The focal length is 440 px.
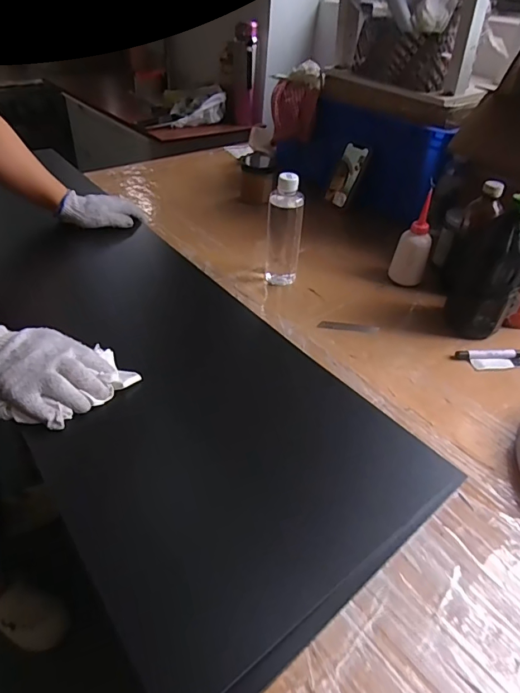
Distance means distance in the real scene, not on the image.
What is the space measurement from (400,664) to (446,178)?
3.182 ft

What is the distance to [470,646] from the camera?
1.264ft

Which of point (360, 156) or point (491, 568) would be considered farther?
point (360, 156)

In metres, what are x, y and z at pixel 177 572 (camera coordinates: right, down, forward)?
(-0.178, 0.489, 0.959)

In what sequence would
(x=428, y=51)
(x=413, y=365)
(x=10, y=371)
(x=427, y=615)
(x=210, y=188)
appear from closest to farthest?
(x=427, y=615) < (x=10, y=371) < (x=413, y=365) < (x=428, y=51) < (x=210, y=188)

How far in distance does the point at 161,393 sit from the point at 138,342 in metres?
0.128

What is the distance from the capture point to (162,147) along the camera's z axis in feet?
4.449

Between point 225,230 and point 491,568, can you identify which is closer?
point 491,568

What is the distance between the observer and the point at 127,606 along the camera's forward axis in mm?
1003

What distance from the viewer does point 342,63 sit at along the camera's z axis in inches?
43.94

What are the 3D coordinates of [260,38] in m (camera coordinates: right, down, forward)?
(0.003, -0.991, 1.422)

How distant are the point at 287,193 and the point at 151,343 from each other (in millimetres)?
472

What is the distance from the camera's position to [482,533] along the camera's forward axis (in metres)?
0.466

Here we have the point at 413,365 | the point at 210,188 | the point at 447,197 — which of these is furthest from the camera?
the point at 210,188

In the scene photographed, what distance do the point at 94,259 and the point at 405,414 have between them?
0.696 meters

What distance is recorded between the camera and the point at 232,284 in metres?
0.814

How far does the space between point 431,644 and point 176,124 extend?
1.504 meters

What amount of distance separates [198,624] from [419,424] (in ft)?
2.207

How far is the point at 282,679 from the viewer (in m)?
0.360

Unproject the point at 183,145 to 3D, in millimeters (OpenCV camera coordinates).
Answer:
(-242, -638, 1404)

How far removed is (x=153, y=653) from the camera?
37.11 inches

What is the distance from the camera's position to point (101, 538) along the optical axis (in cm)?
103.2

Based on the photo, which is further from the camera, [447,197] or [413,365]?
[447,197]
